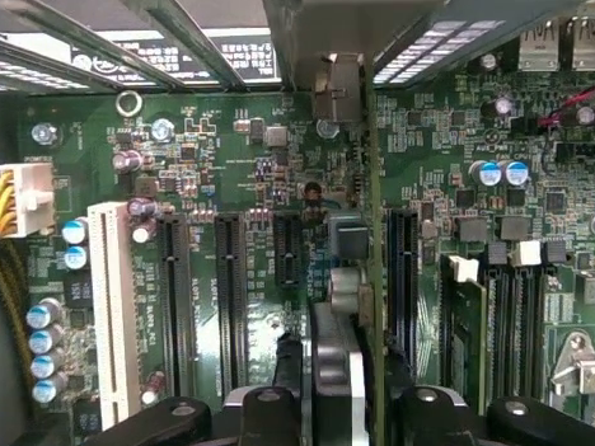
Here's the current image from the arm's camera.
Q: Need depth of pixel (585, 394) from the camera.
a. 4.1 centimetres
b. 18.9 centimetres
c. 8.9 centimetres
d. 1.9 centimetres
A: b
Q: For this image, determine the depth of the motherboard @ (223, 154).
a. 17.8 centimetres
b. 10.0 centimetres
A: a
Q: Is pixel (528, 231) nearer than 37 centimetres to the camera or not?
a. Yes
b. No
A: a
